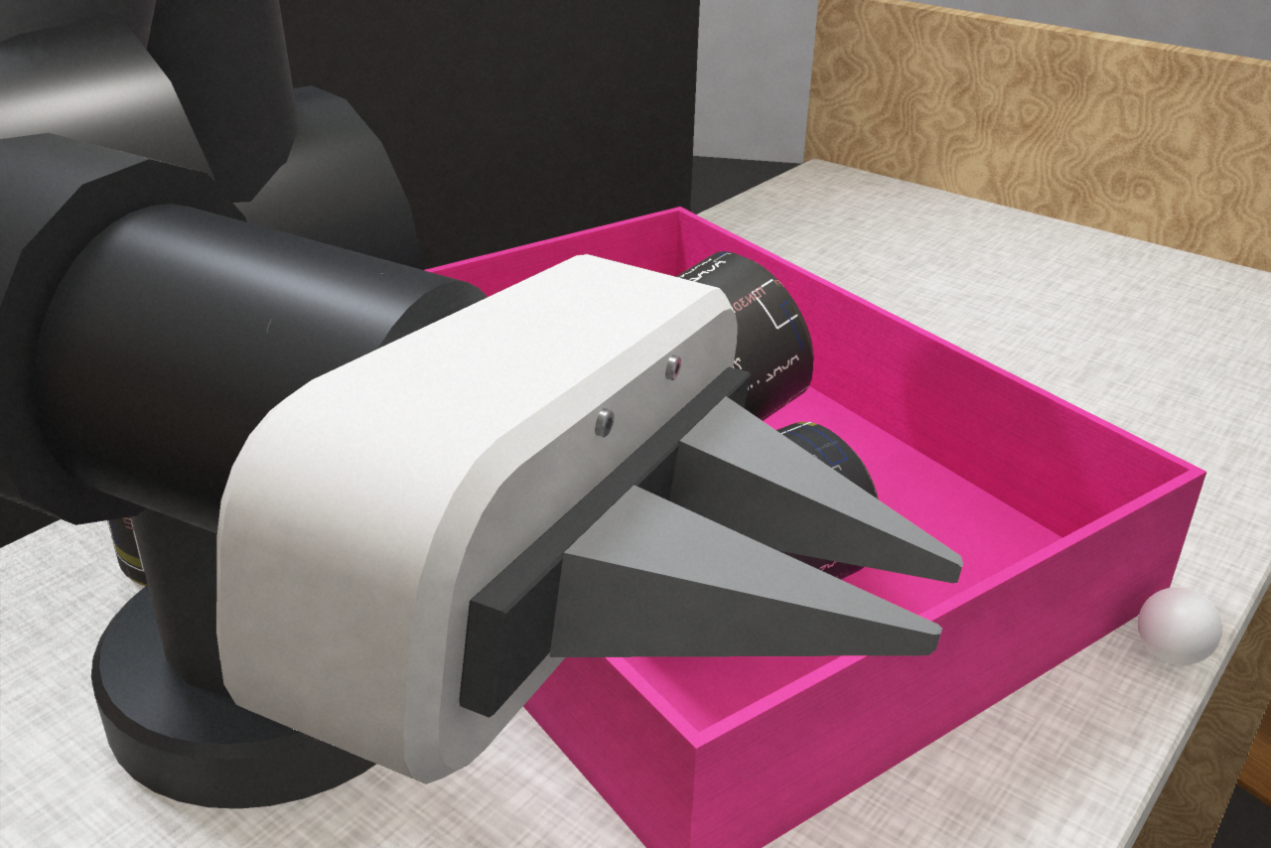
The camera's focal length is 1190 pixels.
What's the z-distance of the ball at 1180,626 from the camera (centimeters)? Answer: 53.0 cm
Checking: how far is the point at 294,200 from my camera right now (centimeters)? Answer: 39.0 cm
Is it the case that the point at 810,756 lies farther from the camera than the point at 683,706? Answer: nope
